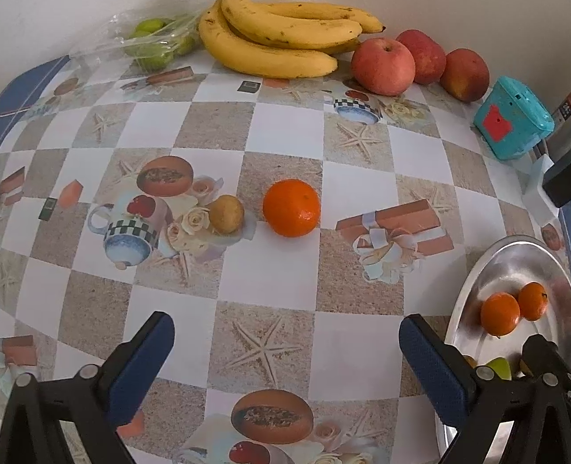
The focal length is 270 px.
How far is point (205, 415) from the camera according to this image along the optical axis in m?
0.142

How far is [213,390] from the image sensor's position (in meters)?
0.150

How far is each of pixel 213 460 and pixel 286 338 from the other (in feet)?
0.338

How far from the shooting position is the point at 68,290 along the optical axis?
16.5cm

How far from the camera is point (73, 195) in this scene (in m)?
0.197

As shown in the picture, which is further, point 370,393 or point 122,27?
point 122,27

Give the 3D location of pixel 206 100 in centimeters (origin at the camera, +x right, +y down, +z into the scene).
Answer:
(-8.0, -13.4, 24.4)

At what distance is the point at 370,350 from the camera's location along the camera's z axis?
0.168 meters

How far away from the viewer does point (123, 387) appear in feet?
0.202

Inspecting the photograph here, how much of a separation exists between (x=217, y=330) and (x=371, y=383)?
11.1 cm

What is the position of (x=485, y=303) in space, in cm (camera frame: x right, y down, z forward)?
(16.2, 5.8, 16.9)

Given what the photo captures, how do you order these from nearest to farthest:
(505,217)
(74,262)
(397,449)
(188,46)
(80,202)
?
(397,449) < (74,262) < (80,202) < (505,217) < (188,46)

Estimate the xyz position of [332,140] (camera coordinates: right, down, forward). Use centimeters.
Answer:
(4.3, -8.2, 23.2)

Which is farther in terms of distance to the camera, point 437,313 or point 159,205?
point 159,205

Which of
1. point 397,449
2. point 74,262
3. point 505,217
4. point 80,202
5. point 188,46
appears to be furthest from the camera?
point 188,46

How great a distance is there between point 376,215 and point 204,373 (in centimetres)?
17.2

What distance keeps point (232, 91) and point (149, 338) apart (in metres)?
0.249

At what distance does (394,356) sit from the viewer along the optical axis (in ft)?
0.545

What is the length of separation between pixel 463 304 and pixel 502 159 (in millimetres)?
230

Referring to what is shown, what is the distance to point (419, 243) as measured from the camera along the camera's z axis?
7.87 inches

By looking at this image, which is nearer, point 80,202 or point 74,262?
point 74,262

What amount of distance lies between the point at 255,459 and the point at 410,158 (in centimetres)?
27.9

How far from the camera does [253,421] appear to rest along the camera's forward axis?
14.4cm
